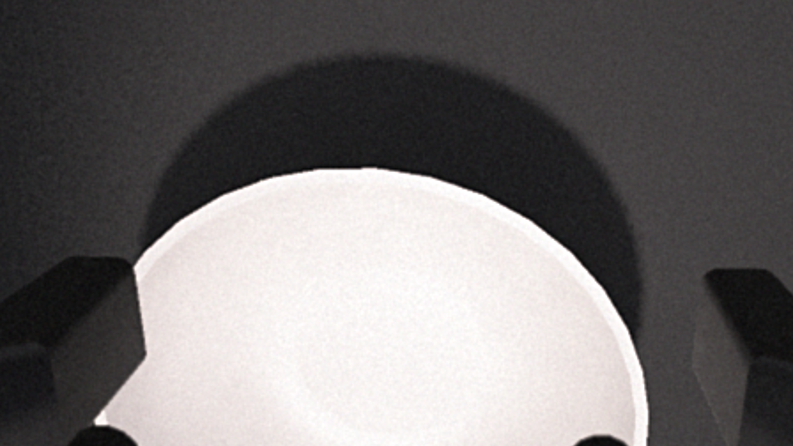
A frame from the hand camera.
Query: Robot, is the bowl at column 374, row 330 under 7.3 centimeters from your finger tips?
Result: nope
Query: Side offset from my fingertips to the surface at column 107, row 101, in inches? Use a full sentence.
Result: The left-right offset of the surface at column 107, row 101 with respect to the end effector is 3.8 inches left.
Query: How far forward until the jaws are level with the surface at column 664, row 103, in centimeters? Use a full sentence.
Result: Depth-wise, along the approach, the surface at column 664, row 103 lies in front of the fingers by 12.7 centimeters.
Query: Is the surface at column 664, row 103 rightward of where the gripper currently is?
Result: yep
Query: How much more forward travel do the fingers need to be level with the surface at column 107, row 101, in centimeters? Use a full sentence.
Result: To be level with the surface at column 107, row 101, the gripper must still advance 12.9 centimeters.
